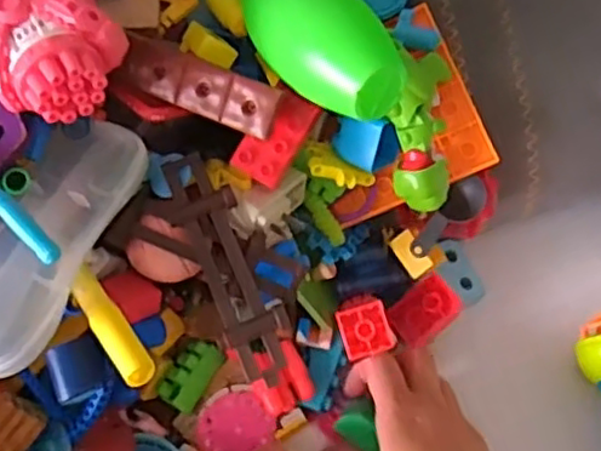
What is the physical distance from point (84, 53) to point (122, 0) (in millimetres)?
110

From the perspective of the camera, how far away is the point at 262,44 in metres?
0.45

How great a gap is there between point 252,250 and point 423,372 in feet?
0.49

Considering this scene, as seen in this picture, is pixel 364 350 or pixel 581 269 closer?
pixel 364 350

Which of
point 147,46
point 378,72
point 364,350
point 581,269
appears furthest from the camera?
point 581,269

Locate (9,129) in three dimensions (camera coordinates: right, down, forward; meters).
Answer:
(-0.162, -0.054, 0.417)

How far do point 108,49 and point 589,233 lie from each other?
40.9 cm

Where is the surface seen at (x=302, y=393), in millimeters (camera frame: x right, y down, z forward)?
(1, 112, 527)

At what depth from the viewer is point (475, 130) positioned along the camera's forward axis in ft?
1.69

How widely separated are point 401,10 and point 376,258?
18.3 centimetres

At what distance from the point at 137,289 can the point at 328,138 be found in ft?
0.53

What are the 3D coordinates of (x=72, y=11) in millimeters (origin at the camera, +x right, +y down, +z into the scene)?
(-119, -111, 386)

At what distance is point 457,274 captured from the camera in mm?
590

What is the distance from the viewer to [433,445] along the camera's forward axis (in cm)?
46.0

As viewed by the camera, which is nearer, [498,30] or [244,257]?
[244,257]

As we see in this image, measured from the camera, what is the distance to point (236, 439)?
1.730 feet

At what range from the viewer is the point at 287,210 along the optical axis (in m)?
0.49

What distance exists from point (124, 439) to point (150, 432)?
0.075ft

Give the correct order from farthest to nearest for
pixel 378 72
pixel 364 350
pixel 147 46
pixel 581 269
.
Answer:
pixel 581 269 → pixel 364 350 → pixel 147 46 → pixel 378 72

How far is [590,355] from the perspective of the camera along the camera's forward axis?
53.5 cm

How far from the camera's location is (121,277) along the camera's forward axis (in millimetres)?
490

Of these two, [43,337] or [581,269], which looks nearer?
[43,337]

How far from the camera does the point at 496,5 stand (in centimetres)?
53.6
